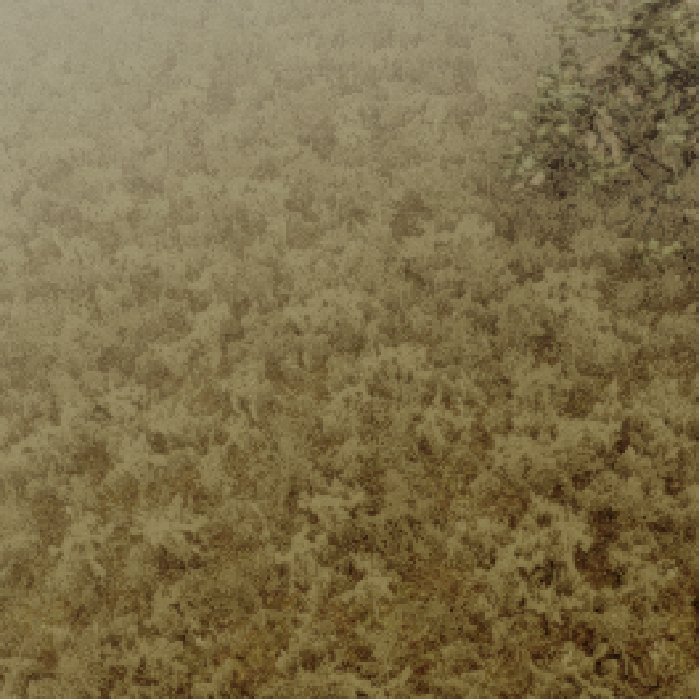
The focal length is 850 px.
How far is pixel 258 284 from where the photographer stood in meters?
9.68

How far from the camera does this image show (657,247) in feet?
31.4

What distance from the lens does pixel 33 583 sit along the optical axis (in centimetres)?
762

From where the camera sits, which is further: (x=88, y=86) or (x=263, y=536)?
(x=88, y=86)

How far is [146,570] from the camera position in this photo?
287 inches

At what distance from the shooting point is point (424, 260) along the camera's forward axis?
9552 millimetres

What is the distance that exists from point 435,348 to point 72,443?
3.81 metres

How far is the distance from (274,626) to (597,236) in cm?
531

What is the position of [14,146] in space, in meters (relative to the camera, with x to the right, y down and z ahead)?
(-4.81, -2.91, 11.38)

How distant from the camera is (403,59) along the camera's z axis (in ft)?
41.0

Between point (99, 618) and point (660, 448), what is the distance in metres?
4.82

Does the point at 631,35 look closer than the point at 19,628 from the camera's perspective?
No

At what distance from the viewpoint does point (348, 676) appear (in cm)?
648

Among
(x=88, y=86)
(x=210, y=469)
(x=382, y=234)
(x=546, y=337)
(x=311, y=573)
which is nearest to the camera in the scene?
(x=311, y=573)

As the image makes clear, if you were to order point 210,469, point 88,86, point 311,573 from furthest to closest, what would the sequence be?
point 88,86, point 210,469, point 311,573

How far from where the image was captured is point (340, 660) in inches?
264

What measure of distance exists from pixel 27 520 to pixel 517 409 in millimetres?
4656

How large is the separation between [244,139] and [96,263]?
9.97ft

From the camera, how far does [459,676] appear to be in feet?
22.7

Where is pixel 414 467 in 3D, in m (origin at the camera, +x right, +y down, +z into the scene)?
(0.54, 1.02, 8.02)

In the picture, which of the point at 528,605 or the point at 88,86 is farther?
the point at 88,86

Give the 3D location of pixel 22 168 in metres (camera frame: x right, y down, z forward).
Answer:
(-4.57, -2.54, 11.12)

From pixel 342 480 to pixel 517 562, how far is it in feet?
5.63
